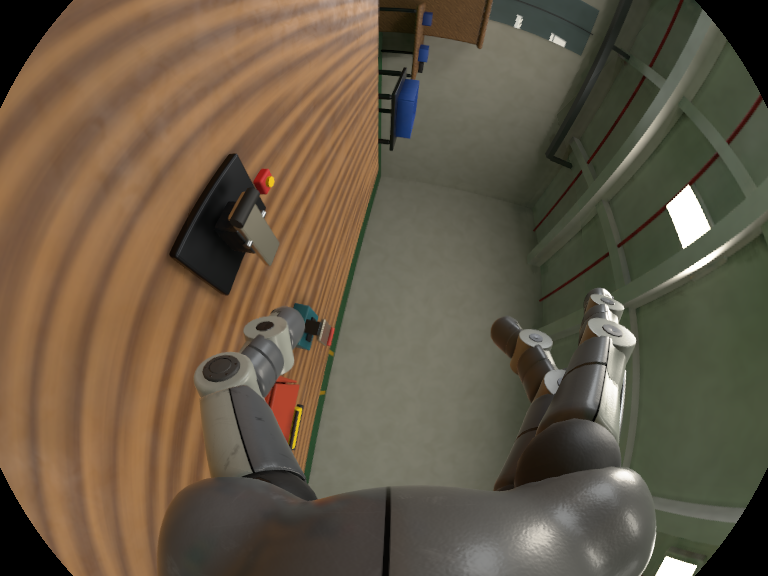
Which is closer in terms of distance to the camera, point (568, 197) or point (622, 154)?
point (622, 154)

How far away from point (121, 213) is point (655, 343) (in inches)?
166.31

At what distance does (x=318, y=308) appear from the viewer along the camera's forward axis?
2.420 feet

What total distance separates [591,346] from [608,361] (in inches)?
0.42

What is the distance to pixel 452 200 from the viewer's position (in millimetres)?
6373

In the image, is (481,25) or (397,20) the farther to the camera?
(397,20)

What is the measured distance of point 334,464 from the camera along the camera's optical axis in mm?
4073

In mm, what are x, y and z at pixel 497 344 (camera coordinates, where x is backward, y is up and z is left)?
(-147, -36, -71)

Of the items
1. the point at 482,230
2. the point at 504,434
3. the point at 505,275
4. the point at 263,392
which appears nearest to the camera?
the point at 263,392

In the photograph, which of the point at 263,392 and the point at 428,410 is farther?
the point at 428,410

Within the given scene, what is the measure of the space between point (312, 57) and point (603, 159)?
553.5 cm

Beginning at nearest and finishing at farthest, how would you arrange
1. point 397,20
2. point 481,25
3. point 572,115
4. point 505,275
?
point 481,25 → point 397,20 → point 572,115 → point 505,275

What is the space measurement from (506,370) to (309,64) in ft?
18.541

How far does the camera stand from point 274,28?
0.195 meters

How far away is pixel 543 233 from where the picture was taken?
5630 millimetres

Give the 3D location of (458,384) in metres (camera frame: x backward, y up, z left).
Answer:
(-4.698, -1.923, -1.484)

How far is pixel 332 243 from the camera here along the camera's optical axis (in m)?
0.761

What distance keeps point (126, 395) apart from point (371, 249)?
18.778 ft

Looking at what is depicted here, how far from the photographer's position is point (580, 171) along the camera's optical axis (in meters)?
3.754

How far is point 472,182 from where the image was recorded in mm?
6150

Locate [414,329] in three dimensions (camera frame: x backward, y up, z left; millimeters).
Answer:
(-5110, -841, -618)

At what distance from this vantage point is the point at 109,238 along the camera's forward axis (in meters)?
0.111

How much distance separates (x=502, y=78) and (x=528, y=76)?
0.528 meters
